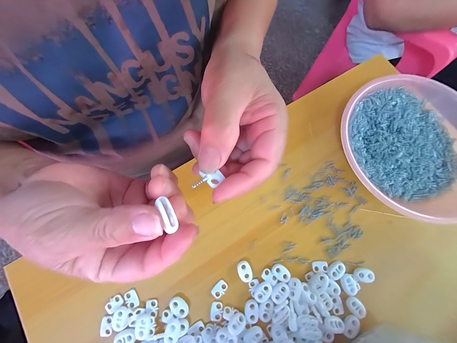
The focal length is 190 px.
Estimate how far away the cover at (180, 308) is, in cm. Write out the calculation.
Edges: (178, 296), (178, 318)
Physical size ~ 2.4 cm
Apparent size = 318 - 296 = 22 px
Distance from the camera = focal length * physical size / apparent size = 190 * 2.4 / 22 = 20.7 cm
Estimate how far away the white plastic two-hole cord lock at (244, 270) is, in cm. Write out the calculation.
Edges: (240, 261), (249, 282)
Physical size ~ 2.6 cm
Apparent size = sqrt((249 - 240)**2 + (282 - 261)**2) = 23 px
Distance from the camera = focal length * physical size / apparent size = 190 * 2.6 / 23 = 21.5 cm
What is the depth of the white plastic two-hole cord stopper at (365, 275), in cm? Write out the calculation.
Edges: (352, 273), (375, 278)
Physical size ~ 2.7 cm
Apparent size = sqrt((375 - 352)**2 + (278 - 273)**2) = 24 px
Distance from the camera = focal length * physical size / apparent size = 190 * 2.7 / 24 = 21.4 cm
